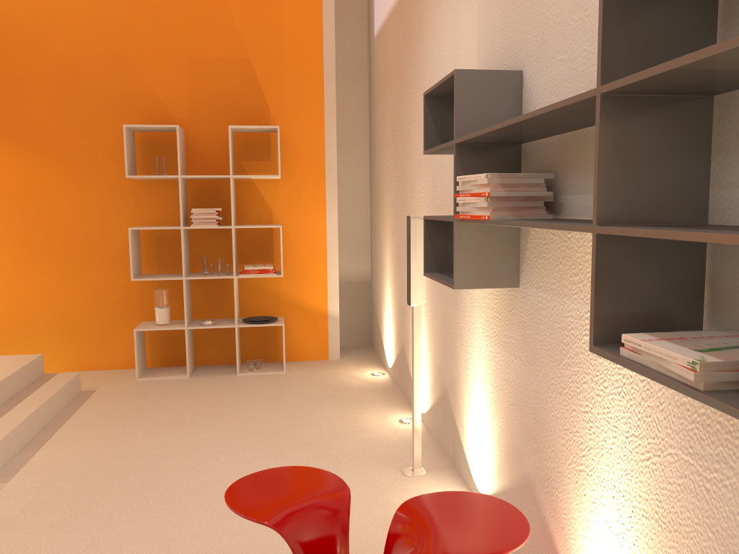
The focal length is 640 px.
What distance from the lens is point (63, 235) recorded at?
5272mm

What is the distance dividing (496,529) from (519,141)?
1.27 meters

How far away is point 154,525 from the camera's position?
2.77 metres

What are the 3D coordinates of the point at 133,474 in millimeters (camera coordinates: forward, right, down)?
(3304, -1220, 1019)

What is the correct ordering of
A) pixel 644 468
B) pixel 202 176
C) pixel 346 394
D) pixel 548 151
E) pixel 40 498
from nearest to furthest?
1. pixel 644 468
2. pixel 548 151
3. pixel 40 498
4. pixel 346 394
5. pixel 202 176

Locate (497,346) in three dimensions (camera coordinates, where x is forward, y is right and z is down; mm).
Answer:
(2645, 529, 288)

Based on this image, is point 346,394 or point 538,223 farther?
point 346,394

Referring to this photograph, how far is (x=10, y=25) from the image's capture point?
199 inches

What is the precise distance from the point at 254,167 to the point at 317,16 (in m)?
1.37

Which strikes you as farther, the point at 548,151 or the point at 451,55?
the point at 451,55

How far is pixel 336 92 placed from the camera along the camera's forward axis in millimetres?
5965

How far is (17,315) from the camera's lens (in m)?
5.28

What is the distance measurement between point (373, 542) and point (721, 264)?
185 centimetres

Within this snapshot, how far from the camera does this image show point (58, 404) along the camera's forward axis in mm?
4310

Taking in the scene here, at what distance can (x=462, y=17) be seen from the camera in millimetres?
2996

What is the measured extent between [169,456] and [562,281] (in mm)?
2477

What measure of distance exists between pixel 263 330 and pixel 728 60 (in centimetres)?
491

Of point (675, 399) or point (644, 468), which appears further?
point (644, 468)

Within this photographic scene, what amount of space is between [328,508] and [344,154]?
14.6ft

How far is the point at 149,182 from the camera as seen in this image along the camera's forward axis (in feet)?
17.5

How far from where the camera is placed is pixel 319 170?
552cm

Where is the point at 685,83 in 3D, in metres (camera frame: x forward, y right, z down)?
(1.17, 0.58, -0.36)

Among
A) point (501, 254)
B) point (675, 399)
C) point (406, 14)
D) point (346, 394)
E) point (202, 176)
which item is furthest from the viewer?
point (202, 176)
